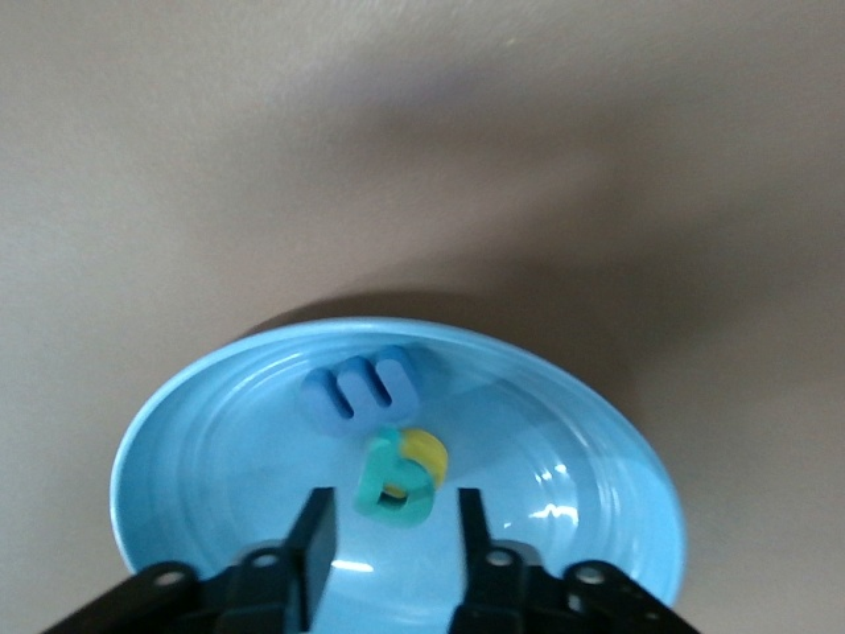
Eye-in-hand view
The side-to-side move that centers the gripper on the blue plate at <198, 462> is 7.2 centimeters left.
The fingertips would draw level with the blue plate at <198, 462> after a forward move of 2.1 centimeters.
